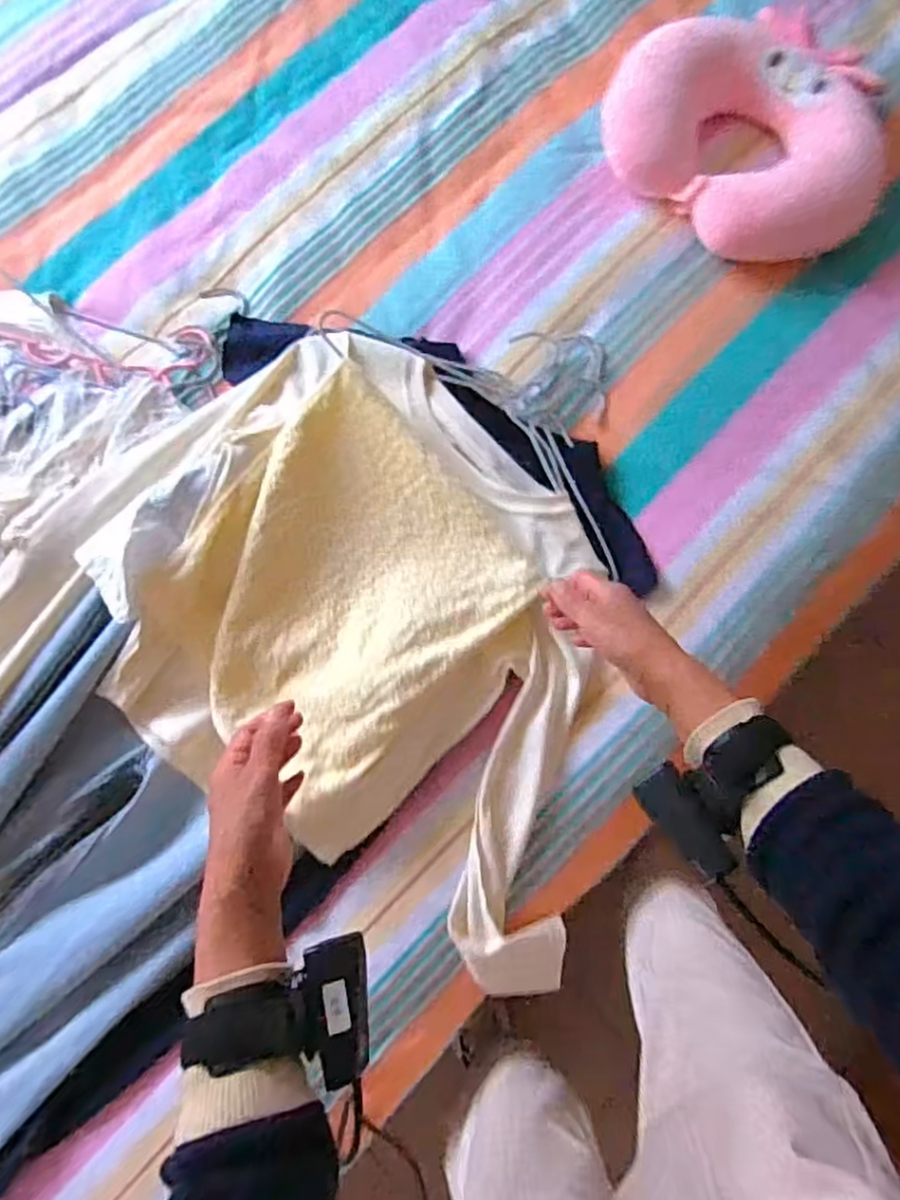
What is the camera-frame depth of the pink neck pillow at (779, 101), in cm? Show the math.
Opposite edges: (601, 136), (886, 136)
Actual size across the view ≈ 32.8 cm
Size in pixels = 886 - 601 = 285 px
Focal length ≈ 680 px
Distance = focal length × actual size / size in pixels = 680 × 32.8 / 285 = 78.3 cm
